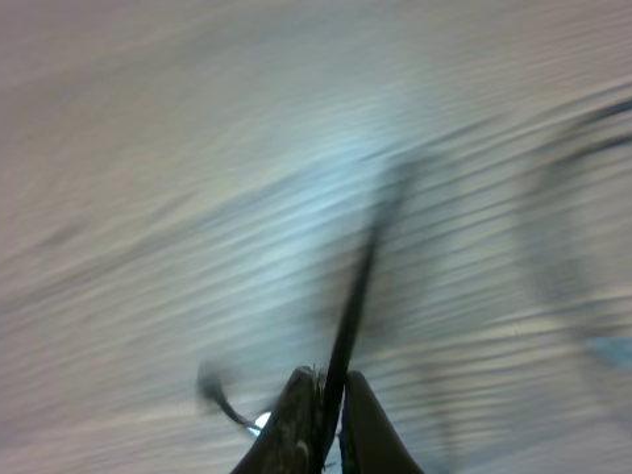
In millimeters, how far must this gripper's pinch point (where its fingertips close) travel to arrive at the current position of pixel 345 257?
166

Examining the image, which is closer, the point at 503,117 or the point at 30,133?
the point at 503,117

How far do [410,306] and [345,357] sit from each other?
0.164ft

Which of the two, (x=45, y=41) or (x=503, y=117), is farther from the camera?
(x=45, y=41)

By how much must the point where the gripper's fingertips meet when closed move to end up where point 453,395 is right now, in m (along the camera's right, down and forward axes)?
(0.078, 0.061, 0.159)

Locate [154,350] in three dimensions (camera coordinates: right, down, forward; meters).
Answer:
(-0.099, 0.070, 0.268)

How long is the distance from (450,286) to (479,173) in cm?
7.1

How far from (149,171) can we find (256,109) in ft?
0.250

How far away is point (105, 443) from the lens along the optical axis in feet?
0.885

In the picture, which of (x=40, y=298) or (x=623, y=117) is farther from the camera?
(x=40, y=298)

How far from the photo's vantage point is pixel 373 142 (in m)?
0.258

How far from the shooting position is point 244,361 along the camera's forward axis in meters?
0.263

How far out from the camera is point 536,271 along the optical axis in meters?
0.250

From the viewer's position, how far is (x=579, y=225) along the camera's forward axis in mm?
248

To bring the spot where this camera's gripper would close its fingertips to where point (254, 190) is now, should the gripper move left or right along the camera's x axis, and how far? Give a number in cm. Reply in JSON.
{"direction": "left", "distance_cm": 4.2}

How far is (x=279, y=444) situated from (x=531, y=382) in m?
0.237

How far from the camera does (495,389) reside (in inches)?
9.90

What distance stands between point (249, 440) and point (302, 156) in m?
0.177

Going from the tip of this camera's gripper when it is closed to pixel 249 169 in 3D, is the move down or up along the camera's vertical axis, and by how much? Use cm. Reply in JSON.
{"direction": "up", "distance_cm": 7.6}

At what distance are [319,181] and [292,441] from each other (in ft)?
0.671

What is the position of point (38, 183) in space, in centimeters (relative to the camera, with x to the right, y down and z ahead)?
(-17.2, -3.3, 27.4)

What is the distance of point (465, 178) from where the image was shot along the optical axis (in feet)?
0.831

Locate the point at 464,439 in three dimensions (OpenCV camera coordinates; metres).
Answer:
(0.090, 0.122, 0.253)

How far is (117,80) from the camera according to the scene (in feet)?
0.888

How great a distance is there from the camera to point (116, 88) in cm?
27.1
